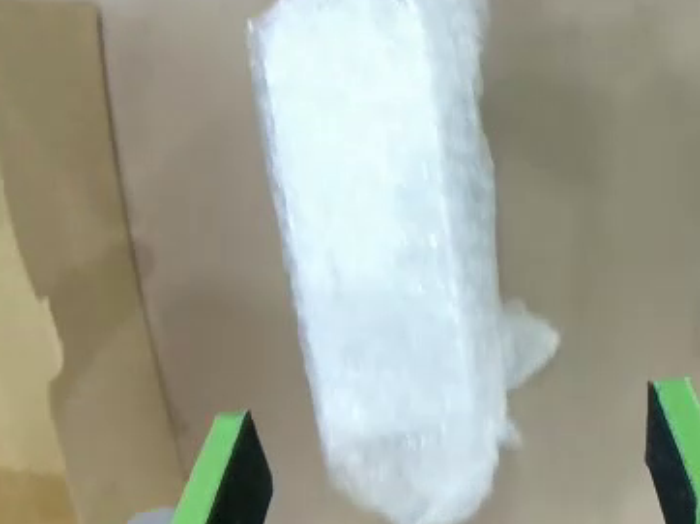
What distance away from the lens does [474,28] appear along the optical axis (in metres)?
0.227

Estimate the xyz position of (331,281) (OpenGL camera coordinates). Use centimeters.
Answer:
(-0.5, -0.6, -20.1)

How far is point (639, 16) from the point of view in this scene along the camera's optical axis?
23.3 cm

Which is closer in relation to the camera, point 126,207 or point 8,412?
point 126,207

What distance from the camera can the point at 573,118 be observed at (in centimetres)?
24.8

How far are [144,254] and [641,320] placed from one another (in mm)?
211

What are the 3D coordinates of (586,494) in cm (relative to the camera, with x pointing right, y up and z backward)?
(10.1, -10.4, -28.6)

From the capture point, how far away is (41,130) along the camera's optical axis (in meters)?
0.238

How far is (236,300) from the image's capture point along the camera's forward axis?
0.972 ft

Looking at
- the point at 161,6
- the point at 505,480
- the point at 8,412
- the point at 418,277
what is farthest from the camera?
the point at 8,412

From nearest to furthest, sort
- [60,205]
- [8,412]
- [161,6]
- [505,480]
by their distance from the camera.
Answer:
[60,205] → [161,6] → [505,480] → [8,412]

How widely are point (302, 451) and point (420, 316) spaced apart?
0.451 ft

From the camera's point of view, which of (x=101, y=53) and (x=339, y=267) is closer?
(x=339, y=267)

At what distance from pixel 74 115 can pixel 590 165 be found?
0.658ft

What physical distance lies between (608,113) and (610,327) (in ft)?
0.279

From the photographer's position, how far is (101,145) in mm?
279

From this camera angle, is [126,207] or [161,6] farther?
[126,207]

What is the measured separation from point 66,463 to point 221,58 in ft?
0.547

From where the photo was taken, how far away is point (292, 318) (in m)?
0.293

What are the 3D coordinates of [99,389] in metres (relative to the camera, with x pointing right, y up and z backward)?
(-0.100, -0.051, -0.266)

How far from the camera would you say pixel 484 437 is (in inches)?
8.10

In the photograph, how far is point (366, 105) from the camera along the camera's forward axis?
186mm

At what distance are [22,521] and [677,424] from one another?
0.320m
